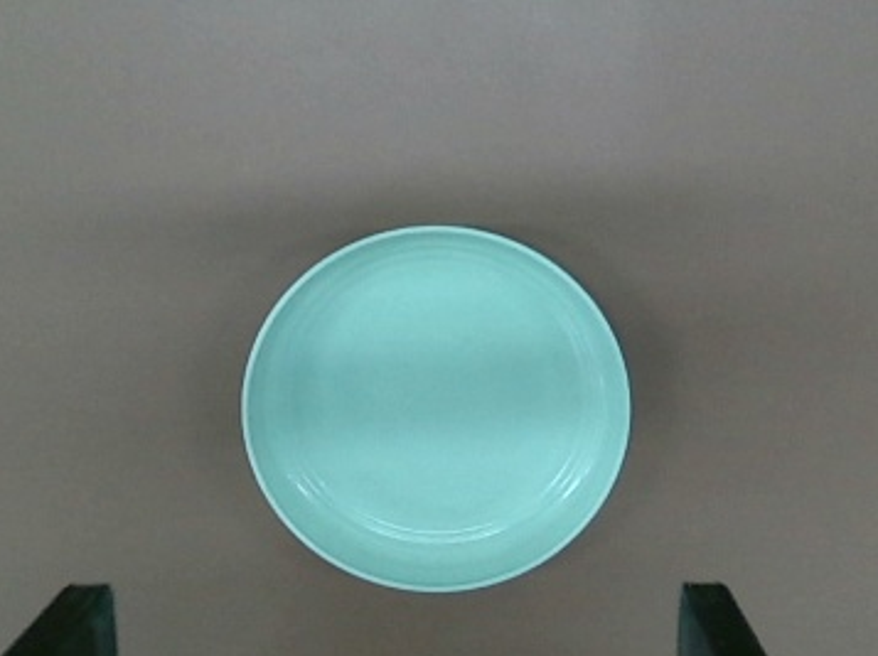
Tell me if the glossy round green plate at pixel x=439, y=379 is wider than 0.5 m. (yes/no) No
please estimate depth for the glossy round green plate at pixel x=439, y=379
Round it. The glossy round green plate at pixel x=439, y=379 sits 50 cm from the camera.
